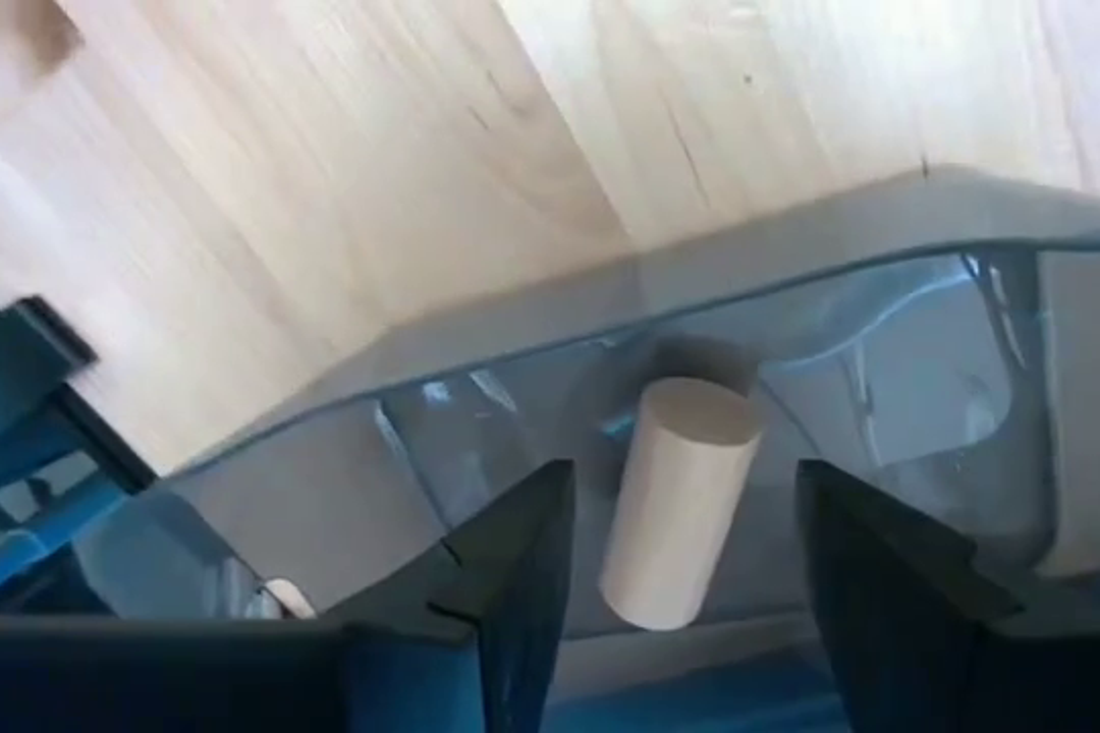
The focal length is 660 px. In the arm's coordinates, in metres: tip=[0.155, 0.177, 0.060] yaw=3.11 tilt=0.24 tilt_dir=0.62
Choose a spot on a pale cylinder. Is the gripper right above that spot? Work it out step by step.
Pale cylinder: at (693, 448)
Where the gripper would land: (714, 323)
Offset right in the picture: about -0.001 m
Offset up in the picture: about -0.015 m
Picture right, in the arm's axes = (cos(yaw), sin(yaw)) = (cos(3.11), sin(3.11)) = (-1.000, 0.032)
Picture up, in the arm's axes = (-sin(yaw), cos(yaw)) = (-0.032, -1.000)
Move = offset right * picture right + offset up * picture up = -0.001 * (-1.000, 0.032) + (-0.015) * (-0.032, -1.000) = (0.001, 0.015) m
Target = tip + move = (0.155, 0.177) + (0.001, 0.015) = (0.156, 0.192) m
Distance to move = sqrt(0.001^2 + 0.015^2) = 0.015 m
Lined up (within 0.02 m)? 0.015 < 0.02, so yes
